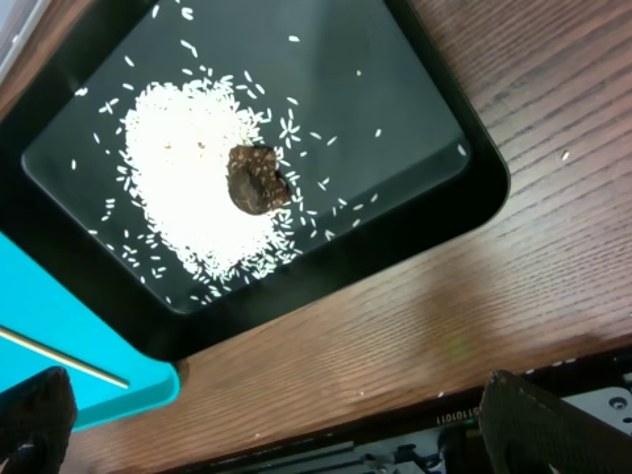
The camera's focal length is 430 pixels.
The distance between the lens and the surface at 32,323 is 14.8 inches.
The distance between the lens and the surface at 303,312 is 12.7 inches.
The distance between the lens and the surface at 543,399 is 3.1 inches.
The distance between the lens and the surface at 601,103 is 8.5 inches.
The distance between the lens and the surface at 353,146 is 9.5 inches.
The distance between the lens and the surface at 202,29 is 8.5 inches.
